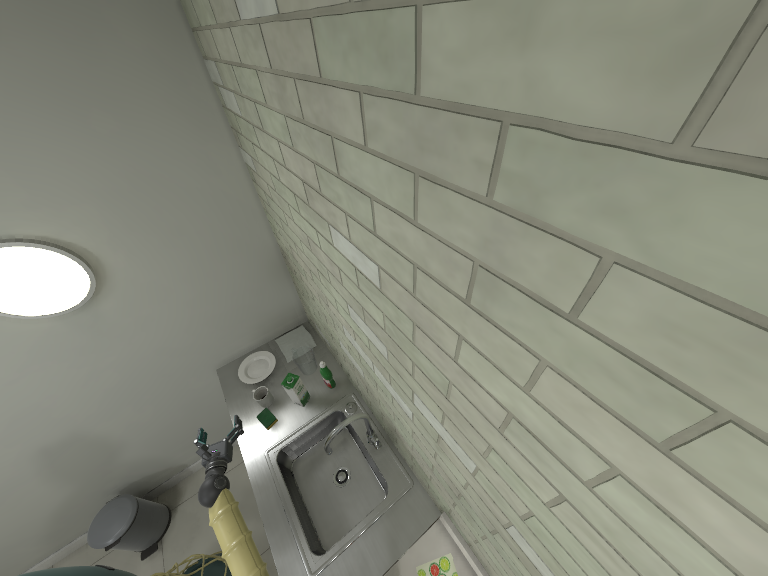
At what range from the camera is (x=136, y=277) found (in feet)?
3.972

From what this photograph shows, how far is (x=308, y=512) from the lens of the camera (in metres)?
1.318

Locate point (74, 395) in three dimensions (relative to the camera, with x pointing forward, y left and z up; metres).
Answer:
(1.324, 1.467, -0.509)

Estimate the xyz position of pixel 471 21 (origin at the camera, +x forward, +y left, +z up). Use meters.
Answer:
(0.204, -0.064, 0.195)

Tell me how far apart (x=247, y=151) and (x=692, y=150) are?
1228mm

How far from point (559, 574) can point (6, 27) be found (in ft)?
5.844

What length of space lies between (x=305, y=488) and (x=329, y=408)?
381mm

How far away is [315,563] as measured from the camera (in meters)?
1.068

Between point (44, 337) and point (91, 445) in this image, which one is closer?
point (44, 337)

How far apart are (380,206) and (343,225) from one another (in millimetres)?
182

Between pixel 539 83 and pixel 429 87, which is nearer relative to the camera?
pixel 539 83

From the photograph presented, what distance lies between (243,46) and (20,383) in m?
1.633

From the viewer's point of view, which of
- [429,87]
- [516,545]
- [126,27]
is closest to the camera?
[429,87]

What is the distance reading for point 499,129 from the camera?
223 millimetres

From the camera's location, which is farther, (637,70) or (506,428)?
(506,428)

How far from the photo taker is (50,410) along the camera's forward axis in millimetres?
1298

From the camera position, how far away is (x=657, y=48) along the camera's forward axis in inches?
5.48

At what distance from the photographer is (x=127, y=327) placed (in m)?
1.299

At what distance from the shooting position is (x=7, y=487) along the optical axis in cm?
137.4

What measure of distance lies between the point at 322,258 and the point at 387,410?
2.176 ft

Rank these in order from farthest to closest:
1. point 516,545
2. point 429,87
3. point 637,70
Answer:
point 516,545, point 429,87, point 637,70

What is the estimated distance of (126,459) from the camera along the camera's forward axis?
66.98 inches

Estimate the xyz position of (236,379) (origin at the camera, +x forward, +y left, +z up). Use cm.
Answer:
(165.4, 87.3, -54.2)
